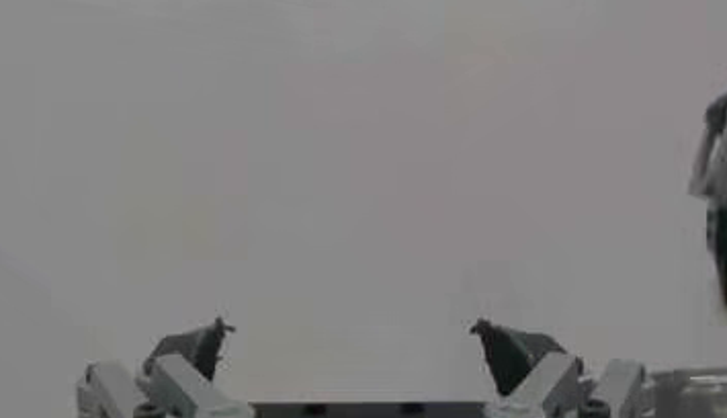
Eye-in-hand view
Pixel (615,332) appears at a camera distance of 0.724 meters.
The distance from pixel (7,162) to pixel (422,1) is 0.436 meters.
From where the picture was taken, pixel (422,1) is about 0.662 meters away.
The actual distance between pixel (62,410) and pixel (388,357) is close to 0.328 meters.
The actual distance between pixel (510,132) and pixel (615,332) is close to 0.237 meters.
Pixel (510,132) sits 0.691 meters from the camera.
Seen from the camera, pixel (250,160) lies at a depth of 0.657 meters.
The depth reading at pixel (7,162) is 0.628 meters.
